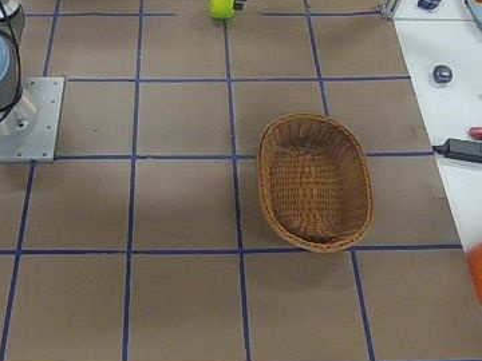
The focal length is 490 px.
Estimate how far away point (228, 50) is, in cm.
135.2
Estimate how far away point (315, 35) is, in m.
1.38
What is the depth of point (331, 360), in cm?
94.9
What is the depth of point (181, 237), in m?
1.08
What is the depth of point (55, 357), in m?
0.96
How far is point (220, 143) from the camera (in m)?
1.20
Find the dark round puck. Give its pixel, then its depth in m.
(441, 74), 1.387 m
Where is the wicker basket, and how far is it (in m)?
(316, 194), 1.111 m
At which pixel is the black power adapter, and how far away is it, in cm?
(462, 149), 125.7 cm
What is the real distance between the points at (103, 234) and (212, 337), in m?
0.32
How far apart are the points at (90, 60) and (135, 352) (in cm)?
77.6
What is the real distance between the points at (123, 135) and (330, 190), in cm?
50.6
